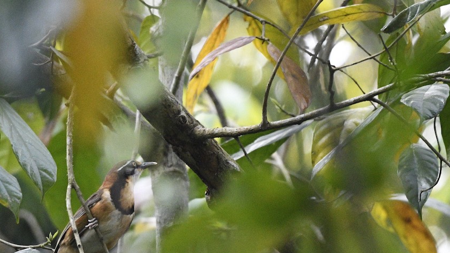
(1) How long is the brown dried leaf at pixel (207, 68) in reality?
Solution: 0.133 m
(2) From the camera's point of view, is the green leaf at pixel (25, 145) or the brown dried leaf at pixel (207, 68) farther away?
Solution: the brown dried leaf
